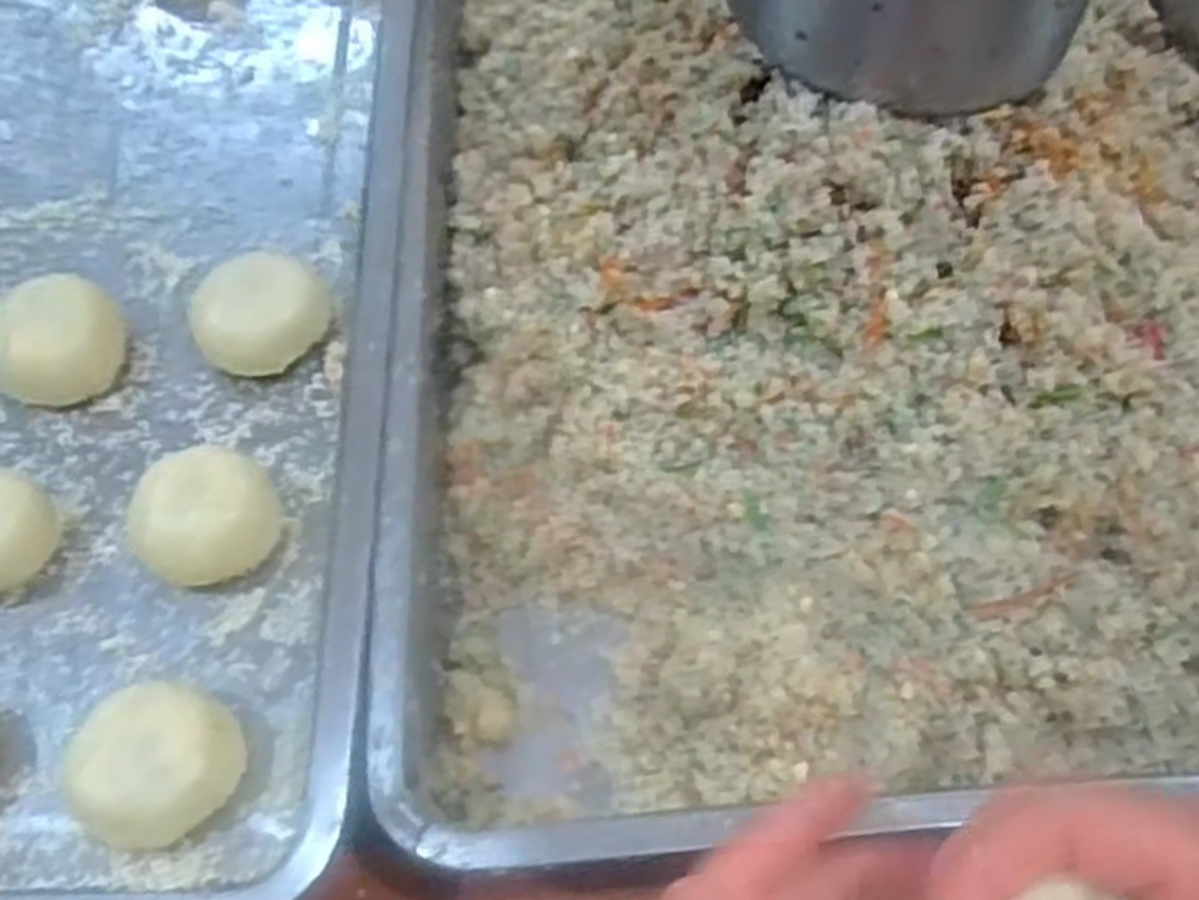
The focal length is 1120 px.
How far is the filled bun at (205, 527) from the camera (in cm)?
42.6
